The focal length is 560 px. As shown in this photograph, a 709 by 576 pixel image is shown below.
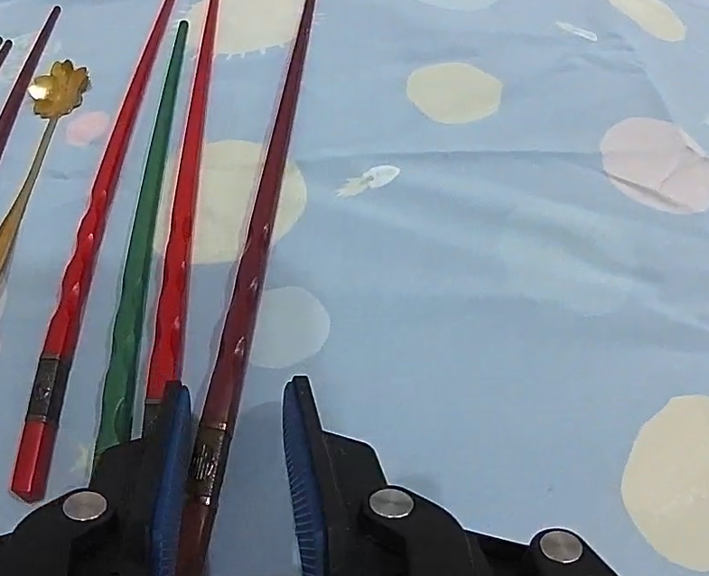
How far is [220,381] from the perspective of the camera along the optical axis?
135mm

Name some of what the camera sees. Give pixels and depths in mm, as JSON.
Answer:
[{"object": "gold spoon", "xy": [19, 195], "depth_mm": 173}, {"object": "counter", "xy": [506, 242], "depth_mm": 159}]

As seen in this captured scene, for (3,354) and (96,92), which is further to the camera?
(96,92)

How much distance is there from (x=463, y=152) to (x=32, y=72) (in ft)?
0.644

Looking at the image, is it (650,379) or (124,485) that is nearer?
(124,485)

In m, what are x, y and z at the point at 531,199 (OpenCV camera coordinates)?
(0.056, -0.026, 0.167)

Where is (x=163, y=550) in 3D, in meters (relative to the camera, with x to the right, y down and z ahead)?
(-0.026, 0.039, 0.073)

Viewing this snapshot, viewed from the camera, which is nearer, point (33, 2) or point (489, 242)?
point (489, 242)

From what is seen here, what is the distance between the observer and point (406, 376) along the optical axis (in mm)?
138

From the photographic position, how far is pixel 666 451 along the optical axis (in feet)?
0.407

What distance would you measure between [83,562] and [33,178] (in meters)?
0.160

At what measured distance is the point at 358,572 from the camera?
71mm

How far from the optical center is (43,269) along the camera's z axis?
15.6 cm

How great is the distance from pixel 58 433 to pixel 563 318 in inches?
5.40

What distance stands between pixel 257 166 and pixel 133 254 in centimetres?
4.9

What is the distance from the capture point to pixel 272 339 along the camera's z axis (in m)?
0.144

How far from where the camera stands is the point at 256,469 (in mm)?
125

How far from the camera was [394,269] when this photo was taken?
6.10 inches
